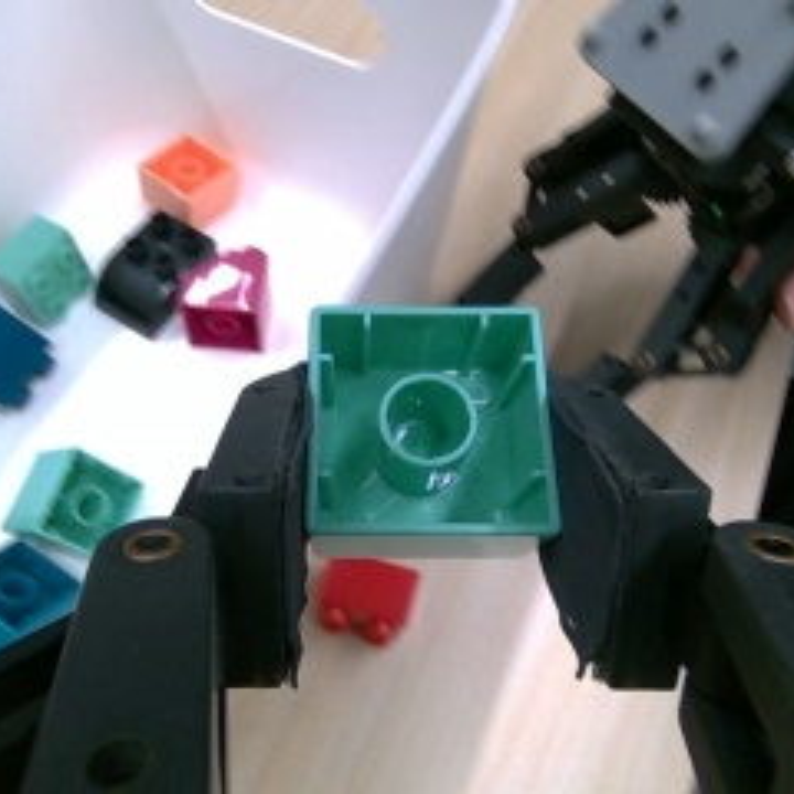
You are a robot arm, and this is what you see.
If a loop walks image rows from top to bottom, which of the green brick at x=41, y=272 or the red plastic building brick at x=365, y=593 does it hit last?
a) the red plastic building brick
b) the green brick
a) the red plastic building brick
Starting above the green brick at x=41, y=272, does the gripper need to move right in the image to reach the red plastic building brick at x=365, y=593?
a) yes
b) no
a) yes
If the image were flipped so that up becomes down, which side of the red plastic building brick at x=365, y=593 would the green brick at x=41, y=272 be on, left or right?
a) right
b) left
b) left
